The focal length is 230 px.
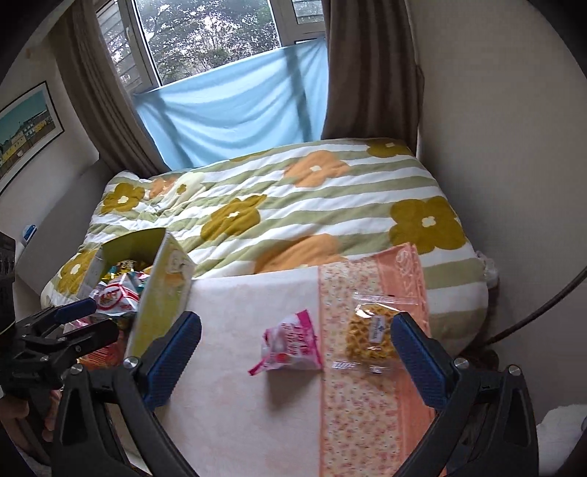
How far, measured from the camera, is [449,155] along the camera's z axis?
81.8 cm

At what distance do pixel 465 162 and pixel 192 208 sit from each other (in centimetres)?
125.7

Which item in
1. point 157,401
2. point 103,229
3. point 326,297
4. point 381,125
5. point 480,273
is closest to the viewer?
point 157,401

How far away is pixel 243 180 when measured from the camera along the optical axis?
3.371 feet

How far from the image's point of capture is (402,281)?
1.148 ft

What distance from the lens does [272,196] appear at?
887mm

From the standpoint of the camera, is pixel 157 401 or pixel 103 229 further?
pixel 103 229

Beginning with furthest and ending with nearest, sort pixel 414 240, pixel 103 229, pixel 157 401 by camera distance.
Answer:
pixel 103 229 > pixel 414 240 > pixel 157 401

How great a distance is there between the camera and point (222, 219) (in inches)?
33.86

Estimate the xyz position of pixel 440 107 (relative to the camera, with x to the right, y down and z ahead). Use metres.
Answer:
(0.711, -0.699, 0.760)

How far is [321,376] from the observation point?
0.288 m

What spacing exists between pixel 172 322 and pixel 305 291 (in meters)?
0.248

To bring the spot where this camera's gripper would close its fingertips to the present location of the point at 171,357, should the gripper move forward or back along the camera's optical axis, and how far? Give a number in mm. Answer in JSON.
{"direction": "back", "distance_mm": 50}

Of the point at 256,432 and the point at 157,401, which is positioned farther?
the point at 256,432

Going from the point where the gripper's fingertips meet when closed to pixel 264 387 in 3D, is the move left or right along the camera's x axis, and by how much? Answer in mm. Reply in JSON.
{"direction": "left", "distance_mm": 46}

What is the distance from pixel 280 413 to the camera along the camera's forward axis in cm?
26.5

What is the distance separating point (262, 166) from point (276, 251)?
1.852 ft

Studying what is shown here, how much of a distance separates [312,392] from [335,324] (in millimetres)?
112

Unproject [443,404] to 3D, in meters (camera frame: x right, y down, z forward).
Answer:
(0.055, 0.057, 0.055)

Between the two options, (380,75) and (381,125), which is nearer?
(380,75)

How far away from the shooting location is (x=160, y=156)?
1353 millimetres

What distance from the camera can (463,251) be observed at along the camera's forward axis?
522 millimetres

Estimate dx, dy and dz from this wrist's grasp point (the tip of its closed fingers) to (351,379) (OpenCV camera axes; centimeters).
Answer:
(7.9, 14.5, 14.6)

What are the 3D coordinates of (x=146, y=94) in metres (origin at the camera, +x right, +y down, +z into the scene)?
(-1.022, -1.080, 1.016)

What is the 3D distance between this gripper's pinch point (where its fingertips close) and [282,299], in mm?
258

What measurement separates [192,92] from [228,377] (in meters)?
1.556

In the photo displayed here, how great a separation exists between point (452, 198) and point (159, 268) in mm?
1161
